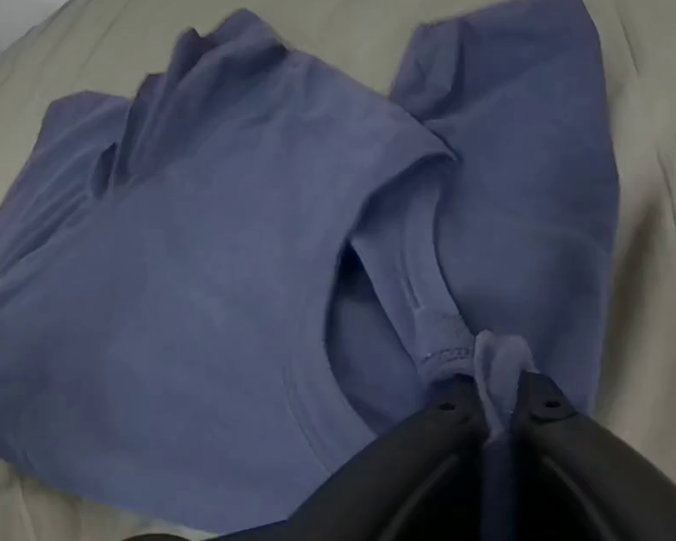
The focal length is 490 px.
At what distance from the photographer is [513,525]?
9.1cm

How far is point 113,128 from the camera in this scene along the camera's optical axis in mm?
417

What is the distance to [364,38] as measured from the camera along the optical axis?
319mm

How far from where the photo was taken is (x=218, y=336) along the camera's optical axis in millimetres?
251

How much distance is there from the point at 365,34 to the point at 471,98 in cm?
13.2

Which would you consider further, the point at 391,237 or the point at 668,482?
the point at 391,237

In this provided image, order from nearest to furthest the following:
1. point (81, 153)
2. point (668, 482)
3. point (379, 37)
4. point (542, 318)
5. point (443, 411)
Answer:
point (668, 482), point (443, 411), point (542, 318), point (379, 37), point (81, 153)

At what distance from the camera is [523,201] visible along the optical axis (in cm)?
18.9

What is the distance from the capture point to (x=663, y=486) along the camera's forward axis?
2.40 inches

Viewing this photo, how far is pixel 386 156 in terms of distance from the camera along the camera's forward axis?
0.226m

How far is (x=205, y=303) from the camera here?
0.264 m

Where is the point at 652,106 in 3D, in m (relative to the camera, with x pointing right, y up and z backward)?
(0.150, 0.078, -0.192)

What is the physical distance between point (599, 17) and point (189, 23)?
436 millimetres

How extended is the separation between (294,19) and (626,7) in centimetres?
27.1

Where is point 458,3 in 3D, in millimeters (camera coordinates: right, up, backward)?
(75, 184, -295)

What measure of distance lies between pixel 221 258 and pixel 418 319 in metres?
0.128

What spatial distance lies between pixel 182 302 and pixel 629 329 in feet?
0.736

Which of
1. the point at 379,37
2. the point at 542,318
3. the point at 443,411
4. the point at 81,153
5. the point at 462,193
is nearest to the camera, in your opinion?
the point at 443,411

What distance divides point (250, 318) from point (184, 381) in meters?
0.051

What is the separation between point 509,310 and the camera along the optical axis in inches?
6.75

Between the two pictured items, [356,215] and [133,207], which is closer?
[356,215]

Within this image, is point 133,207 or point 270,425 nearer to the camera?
point 270,425

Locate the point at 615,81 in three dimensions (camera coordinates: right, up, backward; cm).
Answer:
(13.9, 9.6, -20.7)
